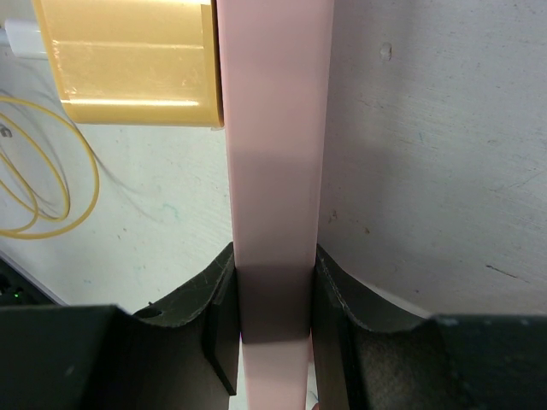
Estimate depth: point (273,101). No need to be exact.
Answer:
8 cm.
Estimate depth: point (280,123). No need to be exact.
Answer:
9 cm.
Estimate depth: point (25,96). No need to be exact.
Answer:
24 cm.
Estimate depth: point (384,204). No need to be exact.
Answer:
12 cm.
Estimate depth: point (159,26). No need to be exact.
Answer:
8 cm.
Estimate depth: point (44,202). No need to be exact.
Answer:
30 cm.
